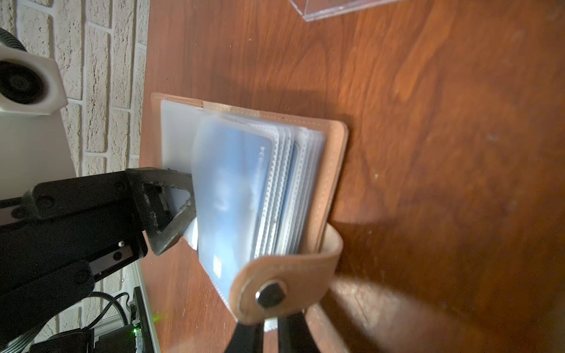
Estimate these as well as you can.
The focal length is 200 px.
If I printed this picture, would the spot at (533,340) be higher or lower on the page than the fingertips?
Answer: In the picture, the spot at (533,340) appears lower than the fingertips.
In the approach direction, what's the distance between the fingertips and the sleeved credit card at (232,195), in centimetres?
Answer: Something like 2 cm.
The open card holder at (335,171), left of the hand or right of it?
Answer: Confirmed: right.
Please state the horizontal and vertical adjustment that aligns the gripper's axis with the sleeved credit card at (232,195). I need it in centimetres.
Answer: Move 2 cm left and 4 cm up.
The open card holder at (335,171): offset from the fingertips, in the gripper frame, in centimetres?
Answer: It's 2 cm right, 5 cm up and 1 cm forward.
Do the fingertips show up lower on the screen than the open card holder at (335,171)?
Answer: Yes.
